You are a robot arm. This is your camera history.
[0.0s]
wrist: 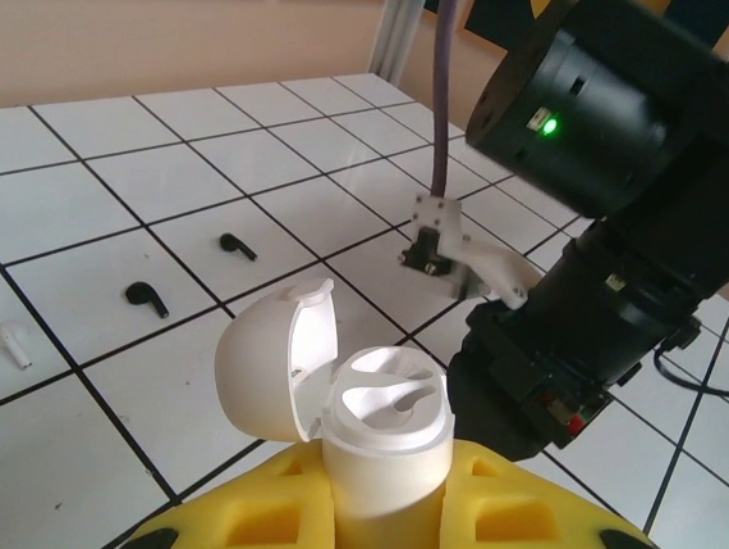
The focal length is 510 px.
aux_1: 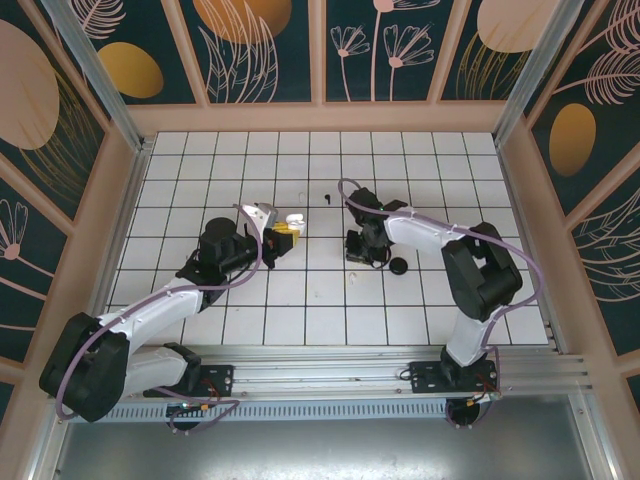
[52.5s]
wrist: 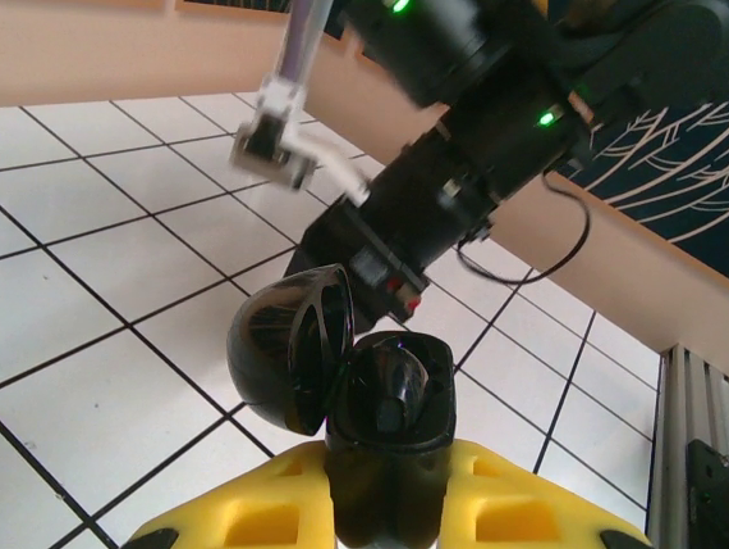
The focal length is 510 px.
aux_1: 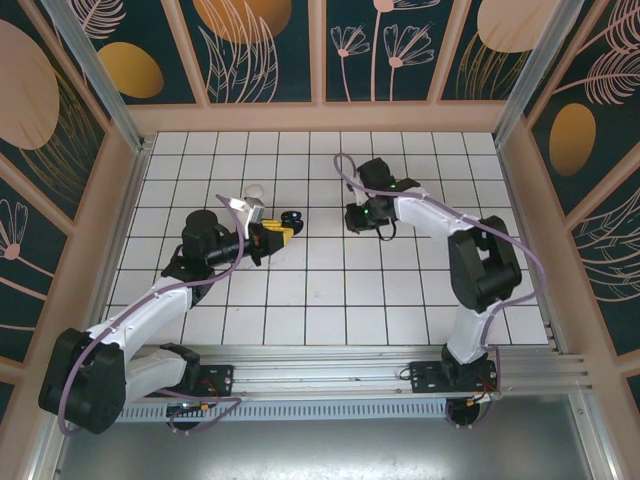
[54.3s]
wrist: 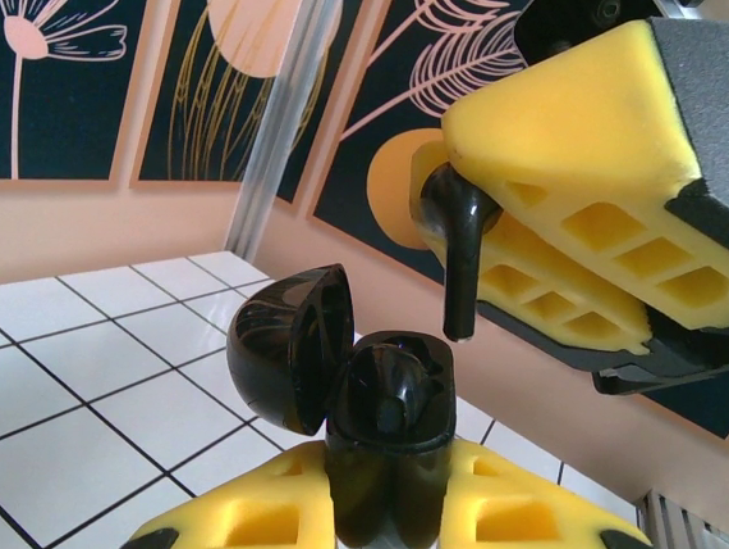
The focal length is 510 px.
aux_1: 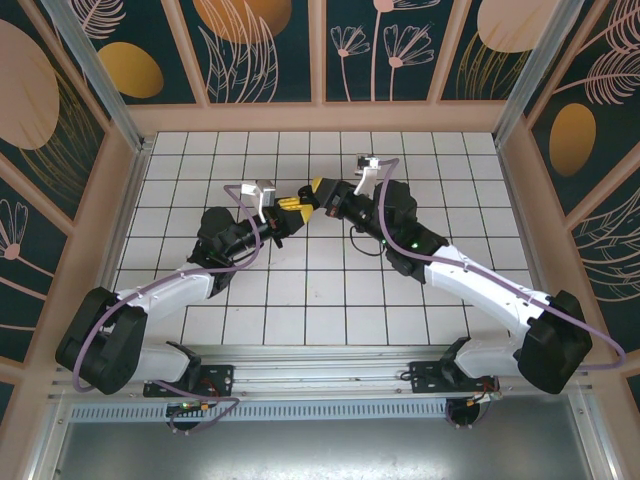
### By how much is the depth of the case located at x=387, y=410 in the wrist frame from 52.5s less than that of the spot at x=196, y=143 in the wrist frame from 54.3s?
629mm

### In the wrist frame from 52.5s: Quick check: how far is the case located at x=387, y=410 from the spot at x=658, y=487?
About 489mm

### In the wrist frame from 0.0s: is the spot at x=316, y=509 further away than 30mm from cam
Yes

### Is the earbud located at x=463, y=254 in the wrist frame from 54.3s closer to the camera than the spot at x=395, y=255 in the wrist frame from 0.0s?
Yes

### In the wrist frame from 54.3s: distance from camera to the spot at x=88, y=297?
About 575mm

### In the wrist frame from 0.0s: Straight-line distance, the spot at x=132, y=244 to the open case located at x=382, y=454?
About 356mm

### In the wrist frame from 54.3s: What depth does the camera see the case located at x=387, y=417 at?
About 74mm

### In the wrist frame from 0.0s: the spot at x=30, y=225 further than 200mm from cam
Yes

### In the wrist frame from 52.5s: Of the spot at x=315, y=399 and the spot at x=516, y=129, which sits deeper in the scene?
The spot at x=516, y=129

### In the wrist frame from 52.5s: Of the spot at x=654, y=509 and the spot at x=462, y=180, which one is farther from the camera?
The spot at x=654, y=509

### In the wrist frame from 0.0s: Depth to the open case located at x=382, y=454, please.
About 71mm

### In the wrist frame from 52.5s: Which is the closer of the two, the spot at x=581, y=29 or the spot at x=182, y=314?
The spot at x=581, y=29

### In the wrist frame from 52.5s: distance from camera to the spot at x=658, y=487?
About 448mm

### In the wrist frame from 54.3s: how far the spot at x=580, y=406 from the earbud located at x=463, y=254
About 697mm

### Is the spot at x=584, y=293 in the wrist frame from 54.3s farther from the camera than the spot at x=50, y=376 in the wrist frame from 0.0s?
No

